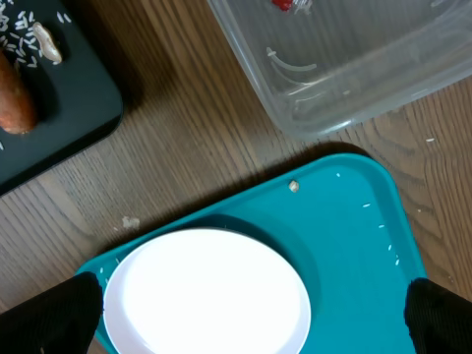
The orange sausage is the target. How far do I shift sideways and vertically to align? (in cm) Left: 17.3 cm; up: 3.3 cm.
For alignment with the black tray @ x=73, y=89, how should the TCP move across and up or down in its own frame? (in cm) Left: 13.8 cm; up: 2.7 cm.
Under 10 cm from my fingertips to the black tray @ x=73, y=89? No.
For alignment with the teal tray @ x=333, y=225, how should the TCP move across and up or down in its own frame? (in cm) Right: 7.0 cm; down: 9.0 cm.
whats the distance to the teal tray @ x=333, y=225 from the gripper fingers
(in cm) 20.1 cm.
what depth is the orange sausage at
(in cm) 21.5 cm.
